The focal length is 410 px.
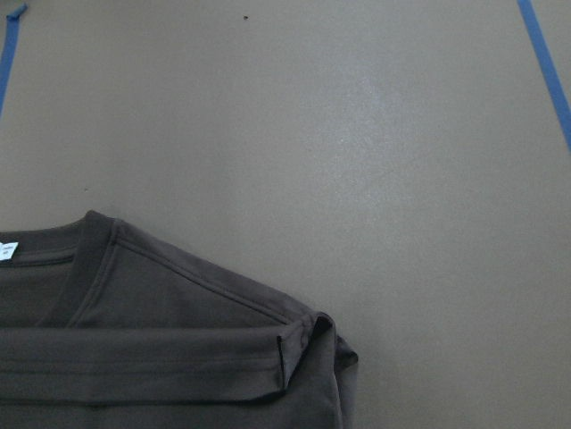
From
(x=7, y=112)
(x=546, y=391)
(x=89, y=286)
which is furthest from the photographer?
(x=7, y=112)

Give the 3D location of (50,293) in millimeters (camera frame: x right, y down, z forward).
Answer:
(-144, 49, 251)

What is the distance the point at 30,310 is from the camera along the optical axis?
248 mm

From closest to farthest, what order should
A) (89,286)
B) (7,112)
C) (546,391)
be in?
1. (546,391)
2. (89,286)
3. (7,112)

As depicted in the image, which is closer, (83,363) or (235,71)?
(83,363)

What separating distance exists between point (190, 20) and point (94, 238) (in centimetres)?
18.6

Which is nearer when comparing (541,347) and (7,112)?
(541,347)

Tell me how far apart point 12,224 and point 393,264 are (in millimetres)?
246

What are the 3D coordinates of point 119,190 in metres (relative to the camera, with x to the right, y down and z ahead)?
(-0.111, -0.015, 0.275)

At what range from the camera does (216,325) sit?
0.789 feet

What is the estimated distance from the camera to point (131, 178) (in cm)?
27.8

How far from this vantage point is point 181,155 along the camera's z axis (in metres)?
0.28

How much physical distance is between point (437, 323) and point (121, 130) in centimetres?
24.3

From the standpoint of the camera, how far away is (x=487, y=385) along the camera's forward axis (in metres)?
0.22

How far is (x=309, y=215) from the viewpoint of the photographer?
0.865ft

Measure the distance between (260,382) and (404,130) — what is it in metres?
0.19

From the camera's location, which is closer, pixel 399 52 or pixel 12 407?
pixel 12 407

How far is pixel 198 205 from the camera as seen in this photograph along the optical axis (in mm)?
269

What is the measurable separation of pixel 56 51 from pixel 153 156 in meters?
0.13

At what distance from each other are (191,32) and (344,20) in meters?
0.12

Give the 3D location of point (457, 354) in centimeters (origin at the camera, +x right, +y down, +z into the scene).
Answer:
(9.5, 7.9, 23.1)

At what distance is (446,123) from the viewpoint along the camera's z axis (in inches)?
11.17

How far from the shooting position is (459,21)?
0.32 metres
